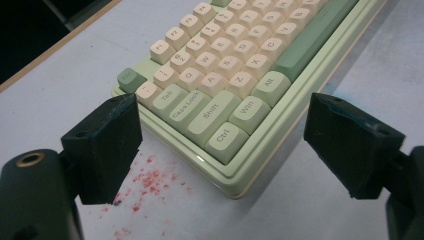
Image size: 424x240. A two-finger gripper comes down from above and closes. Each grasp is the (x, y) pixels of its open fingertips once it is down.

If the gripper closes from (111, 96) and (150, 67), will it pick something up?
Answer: Yes

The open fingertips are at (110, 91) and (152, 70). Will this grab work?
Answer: Yes

